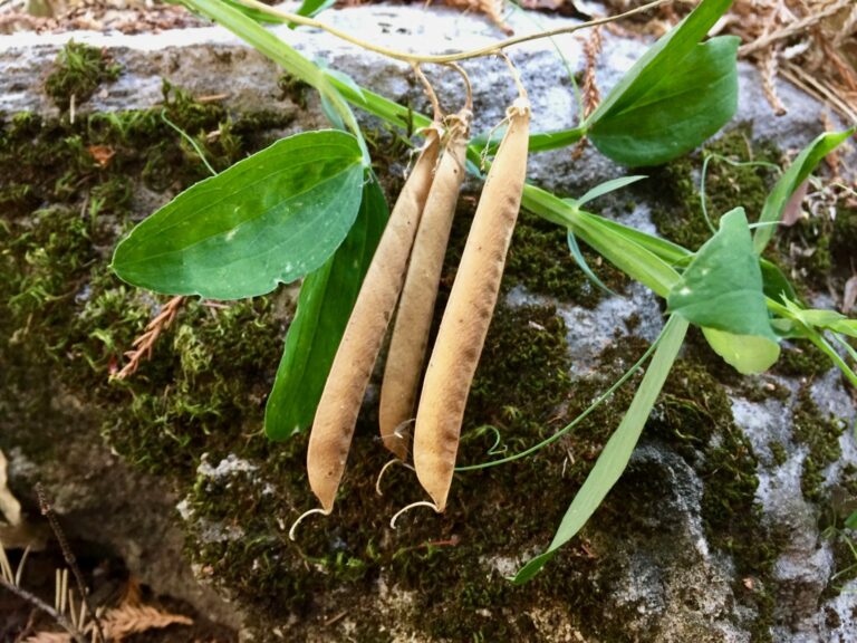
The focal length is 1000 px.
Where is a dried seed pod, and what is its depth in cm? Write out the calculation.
Pixel: (471, 313)
Edges: (437, 510), (525, 98)
Size in the image = √((525 - 437)² + (510 - 98)²) = 421 px
True size ≈ 7.6 cm
Depth = focal length · true size / size in the image = 1000 · 7.6 / 421 = 18.1 cm
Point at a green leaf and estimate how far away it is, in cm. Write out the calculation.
Pixel: (323, 319)
Edges: (273, 438), (376, 179)
Size in the image = √((376 - 273)² + (438 - 179)²) = 279 px
True size ≈ 5.6 cm
Depth = focal length · true size / size in the image = 1000 · 5.6 / 279 = 20.1 cm
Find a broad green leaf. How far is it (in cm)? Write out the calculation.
Pixel: (615, 447)
Edges: (519, 583), (686, 322)
Size in the image = √((686 - 519)² + (583 - 322)²) = 310 px
True size ≈ 5.6 cm
Depth = focal length · true size / size in the image = 1000 · 5.6 / 310 = 18.1 cm
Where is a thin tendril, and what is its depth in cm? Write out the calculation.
Pixel: (567, 425)
Edges: (455, 470), (658, 341)
Size in the image = √((658 - 455)² + (470 - 341)²) = 241 px
True size ≈ 4.6 cm
Depth = focal length · true size / size in the image = 1000 · 4.6 / 241 = 19.1 cm
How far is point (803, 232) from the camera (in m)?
0.248
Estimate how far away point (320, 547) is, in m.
0.212
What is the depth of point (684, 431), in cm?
20.4
